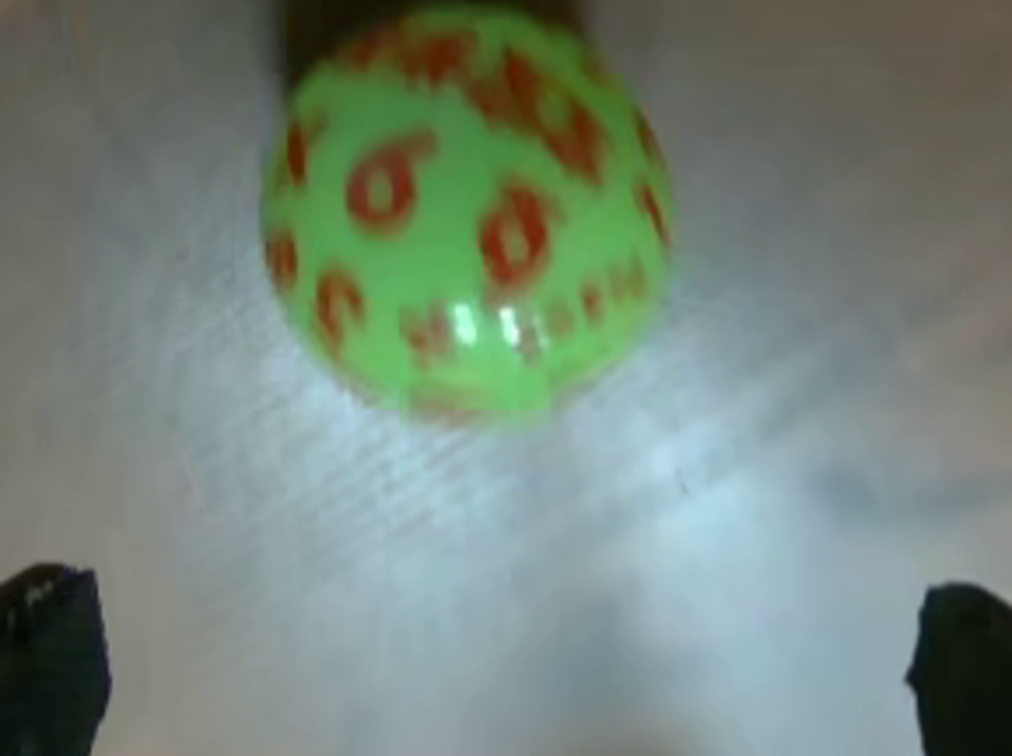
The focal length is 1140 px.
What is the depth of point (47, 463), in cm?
23.7
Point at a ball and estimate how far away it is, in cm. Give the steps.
Location: (467, 201)
Edges: (345, 50), (583, 379)
Apparent span = √((583 − 345)² + (379 − 50)²) = 406 px
Actual span ≈ 6.0 cm
Depth = focal length × actual span / apparent span = 1140 × 6.0 / 406 = 16.8 cm
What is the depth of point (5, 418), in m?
0.231
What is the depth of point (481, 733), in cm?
28.4
